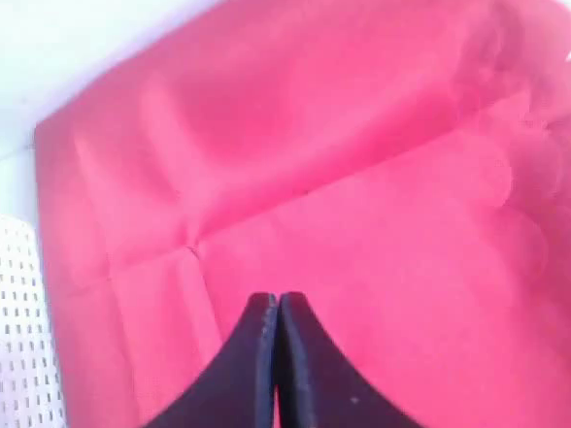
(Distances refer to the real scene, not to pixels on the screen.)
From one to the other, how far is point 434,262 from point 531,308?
0.046 m

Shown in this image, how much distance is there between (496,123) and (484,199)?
0.123ft

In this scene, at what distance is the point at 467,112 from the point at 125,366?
0.801ft

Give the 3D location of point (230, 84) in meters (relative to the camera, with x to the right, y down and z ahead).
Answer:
(-0.030, -0.070, 0.256)

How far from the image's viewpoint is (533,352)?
22.4 centimetres

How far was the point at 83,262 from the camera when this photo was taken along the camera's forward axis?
0.298 m

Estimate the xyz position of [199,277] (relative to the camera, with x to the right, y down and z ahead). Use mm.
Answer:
(-52, 38, 289)

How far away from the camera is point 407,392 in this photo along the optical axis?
24.1 centimetres

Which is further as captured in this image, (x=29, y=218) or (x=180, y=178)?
(x=29, y=218)

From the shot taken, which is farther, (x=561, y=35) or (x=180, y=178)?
(x=180, y=178)

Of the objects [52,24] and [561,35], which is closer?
[561,35]

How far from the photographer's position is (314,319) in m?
0.102

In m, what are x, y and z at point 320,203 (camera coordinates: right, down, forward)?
(0.020, -0.006, 0.268)

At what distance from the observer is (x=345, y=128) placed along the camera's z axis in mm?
252

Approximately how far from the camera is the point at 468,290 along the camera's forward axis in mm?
236

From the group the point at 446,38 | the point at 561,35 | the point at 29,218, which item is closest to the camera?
the point at 561,35

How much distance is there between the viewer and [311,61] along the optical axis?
0.245m

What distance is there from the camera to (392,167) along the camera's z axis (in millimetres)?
255

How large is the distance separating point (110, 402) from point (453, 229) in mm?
224

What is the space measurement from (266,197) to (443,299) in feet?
0.353

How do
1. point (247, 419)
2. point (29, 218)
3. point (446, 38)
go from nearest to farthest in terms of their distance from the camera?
point (247, 419), point (446, 38), point (29, 218)

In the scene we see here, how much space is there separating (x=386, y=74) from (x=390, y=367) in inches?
5.80

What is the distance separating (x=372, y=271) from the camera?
0.832ft
